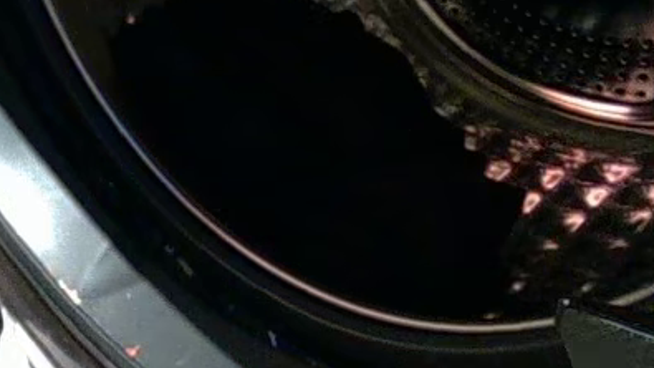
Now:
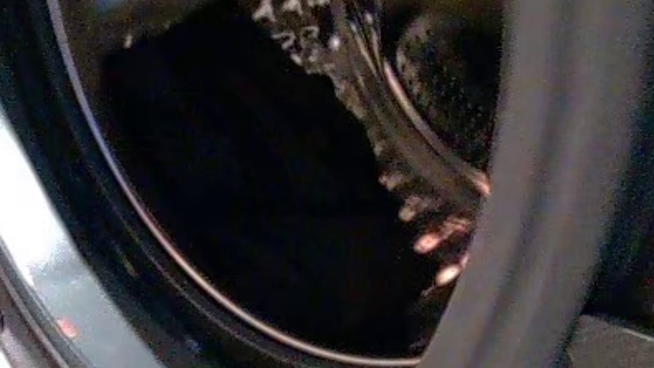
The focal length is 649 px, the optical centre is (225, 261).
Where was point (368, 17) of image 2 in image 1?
out of view
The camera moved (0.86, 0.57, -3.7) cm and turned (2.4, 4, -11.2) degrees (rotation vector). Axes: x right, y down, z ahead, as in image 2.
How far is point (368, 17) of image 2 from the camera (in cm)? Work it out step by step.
In image 1: out of view, so can't triangulate
Depth by eye ~ 56.8 cm
